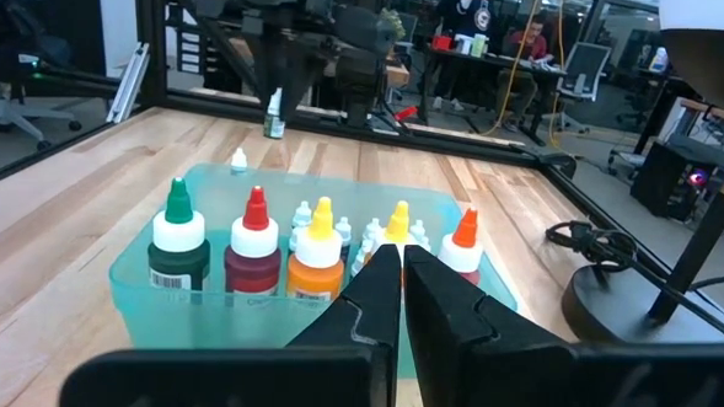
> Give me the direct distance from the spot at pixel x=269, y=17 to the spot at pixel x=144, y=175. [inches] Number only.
10.2
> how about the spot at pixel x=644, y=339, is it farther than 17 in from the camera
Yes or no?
No
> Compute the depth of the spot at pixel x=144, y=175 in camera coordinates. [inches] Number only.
19.1
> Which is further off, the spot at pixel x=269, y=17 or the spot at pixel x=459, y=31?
spot at pixel x=459, y=31
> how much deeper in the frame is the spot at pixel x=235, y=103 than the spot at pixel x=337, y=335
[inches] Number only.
27.3
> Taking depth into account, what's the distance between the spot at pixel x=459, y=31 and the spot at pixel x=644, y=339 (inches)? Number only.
131.6
